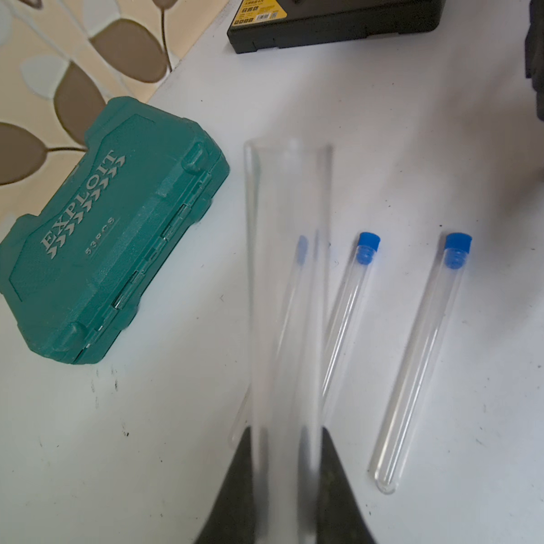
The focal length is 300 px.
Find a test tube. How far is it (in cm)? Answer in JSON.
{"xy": [425, 342], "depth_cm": 20.1}
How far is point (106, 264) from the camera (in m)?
0.26
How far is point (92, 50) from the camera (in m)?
0.39
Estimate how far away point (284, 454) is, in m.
0.08
